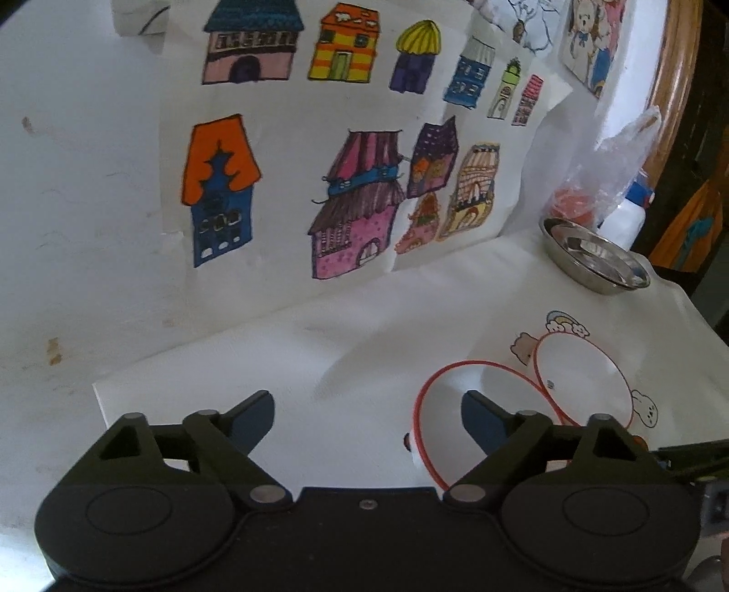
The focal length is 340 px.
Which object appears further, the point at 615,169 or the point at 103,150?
the point at 615,169

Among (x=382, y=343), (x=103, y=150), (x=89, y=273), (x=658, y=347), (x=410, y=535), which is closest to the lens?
(x=410, y=535)

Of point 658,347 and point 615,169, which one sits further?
point 615,169

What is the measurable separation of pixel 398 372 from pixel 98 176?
20.2 cm

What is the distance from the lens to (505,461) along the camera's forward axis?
0.228 feet

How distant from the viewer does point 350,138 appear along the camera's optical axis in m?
0.187

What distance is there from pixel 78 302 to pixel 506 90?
1.175ft

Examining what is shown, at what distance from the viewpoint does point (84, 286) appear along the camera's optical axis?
12.9cm

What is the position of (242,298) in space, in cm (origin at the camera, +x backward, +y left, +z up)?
(-21.1, 8.1, 1.0)

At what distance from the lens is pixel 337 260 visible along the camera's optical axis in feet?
0.822

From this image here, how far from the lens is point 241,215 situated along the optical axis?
174 mm

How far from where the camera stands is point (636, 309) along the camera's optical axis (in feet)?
1.159

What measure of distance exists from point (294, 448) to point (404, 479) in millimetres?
59

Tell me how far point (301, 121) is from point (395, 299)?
154 millimetres

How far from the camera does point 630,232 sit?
444 mm

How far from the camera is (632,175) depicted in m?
0.361

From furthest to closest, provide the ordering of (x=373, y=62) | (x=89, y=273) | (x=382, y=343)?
1. (x=382, y=343)
2. (x=373, y=62)
3. (x=89, y=273)

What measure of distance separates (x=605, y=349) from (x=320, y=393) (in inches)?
10.96

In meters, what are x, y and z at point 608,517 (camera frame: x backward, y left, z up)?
(-0.042, -0.043, -0.037)

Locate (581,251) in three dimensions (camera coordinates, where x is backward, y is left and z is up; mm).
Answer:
(-403, -298, 86)

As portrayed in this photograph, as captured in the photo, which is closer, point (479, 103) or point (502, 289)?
point (479, 103)

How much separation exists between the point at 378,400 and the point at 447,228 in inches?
7.45

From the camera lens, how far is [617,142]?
0.354m
